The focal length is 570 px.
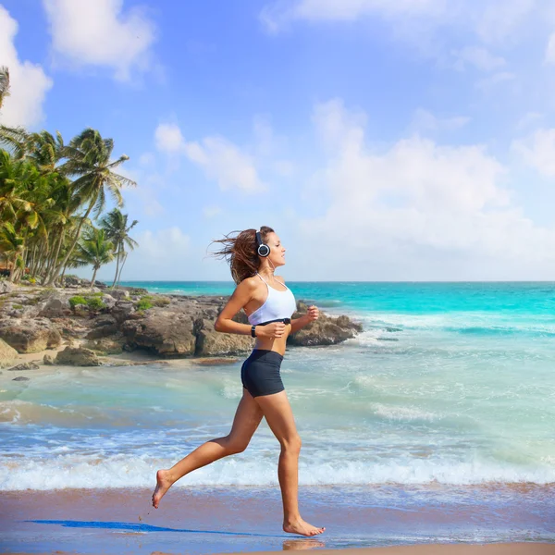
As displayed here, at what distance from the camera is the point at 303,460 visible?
5629mm

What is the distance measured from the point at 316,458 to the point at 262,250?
3.13 m

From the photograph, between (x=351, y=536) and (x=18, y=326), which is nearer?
(x=351, y=536)

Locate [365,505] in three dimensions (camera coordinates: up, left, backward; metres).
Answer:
(-1.70, -0.66, -4.23)

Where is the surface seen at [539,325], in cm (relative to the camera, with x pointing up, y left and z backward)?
(-221, -1218, -2627)

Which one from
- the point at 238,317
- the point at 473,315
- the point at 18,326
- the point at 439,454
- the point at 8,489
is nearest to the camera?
the point at 8,489

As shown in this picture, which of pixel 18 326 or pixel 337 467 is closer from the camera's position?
pixel 337 467

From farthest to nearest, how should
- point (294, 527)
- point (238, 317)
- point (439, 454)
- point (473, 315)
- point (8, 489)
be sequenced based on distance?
1. point (473, 315)
2. point (238, 317)
3. point (439, 454)
4. point (8, 489)
5. point (294, 527)

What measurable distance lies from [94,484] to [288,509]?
221 centimetres

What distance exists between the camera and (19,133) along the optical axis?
33.3 metres

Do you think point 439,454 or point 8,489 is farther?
point 439,454

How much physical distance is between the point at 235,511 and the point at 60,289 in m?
30.4

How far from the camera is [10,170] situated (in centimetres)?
2788

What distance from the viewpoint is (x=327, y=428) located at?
23.6 feet

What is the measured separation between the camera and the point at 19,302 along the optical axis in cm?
2341

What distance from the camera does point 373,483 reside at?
494cm

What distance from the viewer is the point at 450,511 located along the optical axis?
163 inches

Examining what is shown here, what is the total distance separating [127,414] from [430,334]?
651 inches

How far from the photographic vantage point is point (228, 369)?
1244 centimetres

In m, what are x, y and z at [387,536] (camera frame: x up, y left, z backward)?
(-1.58, -0.67, -3.45)

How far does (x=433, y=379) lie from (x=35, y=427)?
7637 mm

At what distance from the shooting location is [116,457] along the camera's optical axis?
220 inches

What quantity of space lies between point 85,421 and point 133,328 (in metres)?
7.68
